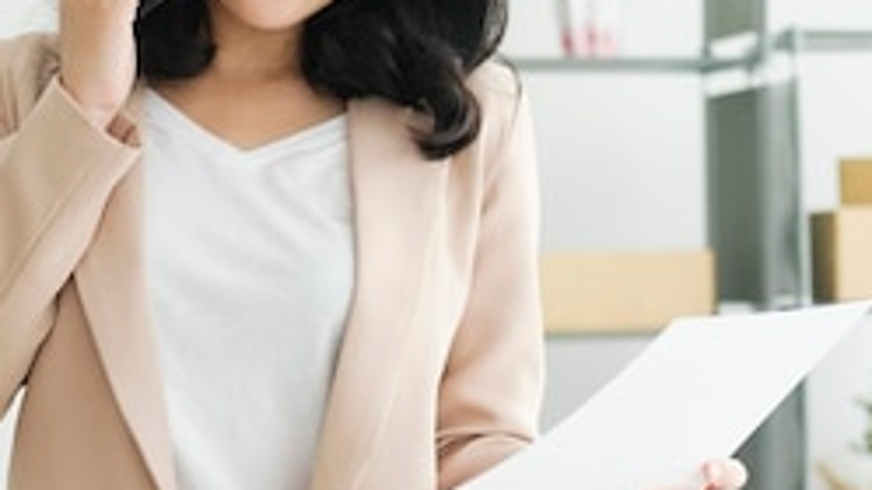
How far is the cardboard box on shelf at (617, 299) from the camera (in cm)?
410.9
